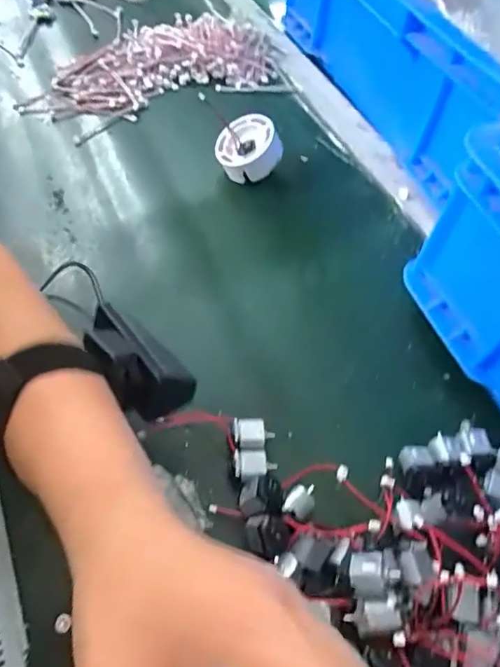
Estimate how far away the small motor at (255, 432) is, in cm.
32.1
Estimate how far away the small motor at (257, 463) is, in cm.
31.4
